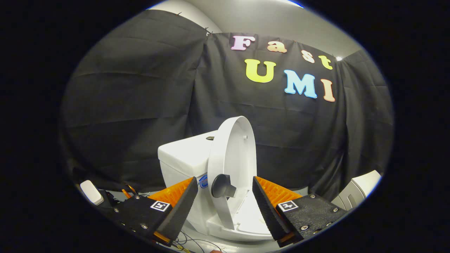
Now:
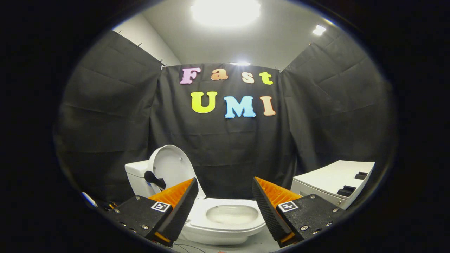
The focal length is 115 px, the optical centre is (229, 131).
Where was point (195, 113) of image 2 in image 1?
[250, 81]
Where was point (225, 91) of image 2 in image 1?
[284, 64]
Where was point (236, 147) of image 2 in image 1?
[291, 128]
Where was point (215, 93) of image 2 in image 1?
[273, 64]
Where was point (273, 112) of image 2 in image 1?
[333, 99]
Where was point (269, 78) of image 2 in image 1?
[328, 63]
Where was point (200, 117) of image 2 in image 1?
[255, 86]
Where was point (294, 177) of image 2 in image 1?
[352, 179]
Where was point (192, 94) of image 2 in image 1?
[247, 61]
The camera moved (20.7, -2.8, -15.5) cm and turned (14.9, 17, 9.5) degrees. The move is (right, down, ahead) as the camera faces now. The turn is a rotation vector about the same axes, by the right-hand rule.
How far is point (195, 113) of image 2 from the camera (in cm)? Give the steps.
Same point in image 1: (250, 81)
Lens distortion: too large to triangulate
Estimated depth ≈ 122.1 cm
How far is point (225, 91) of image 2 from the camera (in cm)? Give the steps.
Same point in image 1: (284, 64)
Lens distortion: too large to triangulate
Estimated depth ≈ 132.9 cm
